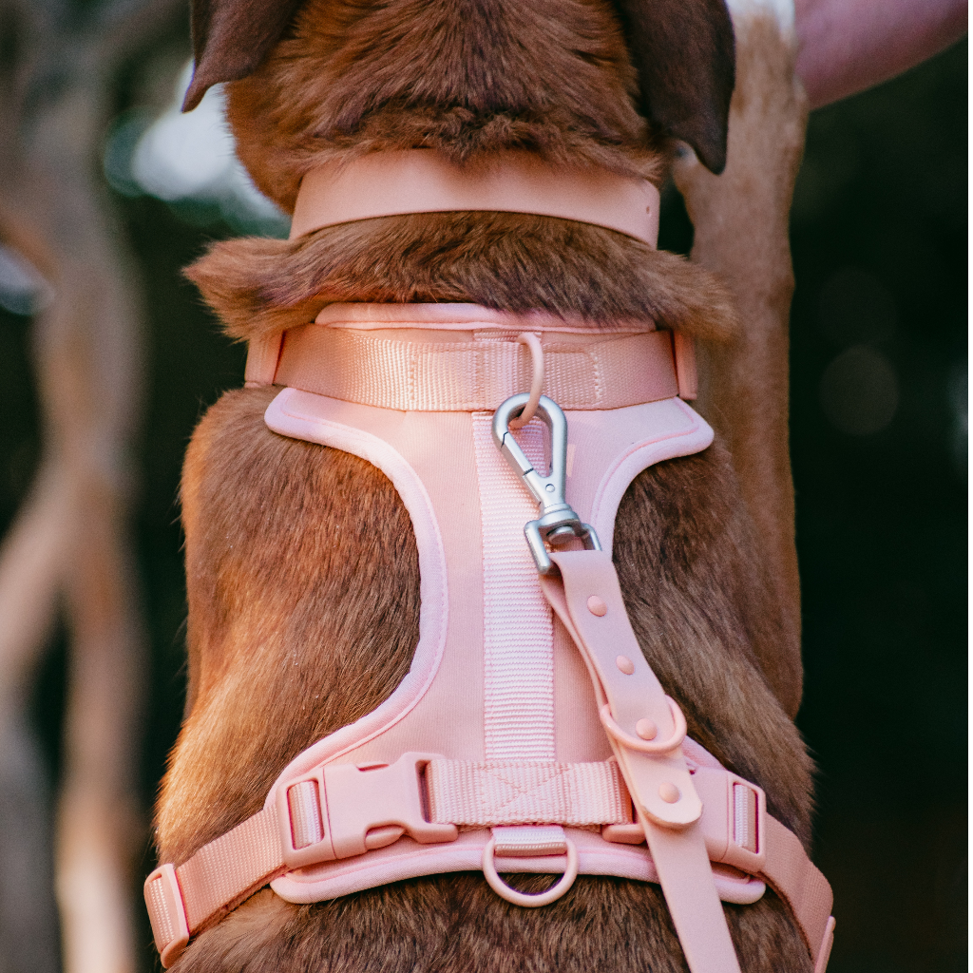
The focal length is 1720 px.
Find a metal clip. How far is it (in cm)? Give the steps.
Location: (543, 486)
Opposite edges: (521, 394), (550, 569)
Size in the image = √((550 − 521)² + (569 − 394)²) = 177 px
True size ≈ 7.4 cm
Depth = focal length × true size / size in the image = 1720 × 7.4 / 177 = 71.9 cm
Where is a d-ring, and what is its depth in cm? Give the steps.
Location: (524, 895)
Opposite edges: (484, 877), (574, 879)
Size in the image = √((574 − 484)² + (879 − 877)²) = 90 px
True size ≈ 3.5 cm
Depth = focal length × true size / size in the image = 1720 × 3.5 / 90 = 66.9 cm
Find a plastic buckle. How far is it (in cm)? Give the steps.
Location: (356, 810)
Opposite edges: (280, 825), (422, 798)
Size in the image = √((422 − 280)² + (825 − 798)²) = 145 px
True size ≈ 5.6 cm
Depth = focal length × true size / size in the image = 1720 × 5.6 / 145 = 66.4 cm
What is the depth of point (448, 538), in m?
0.720
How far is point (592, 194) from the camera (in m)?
0.819
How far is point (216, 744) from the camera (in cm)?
75.3
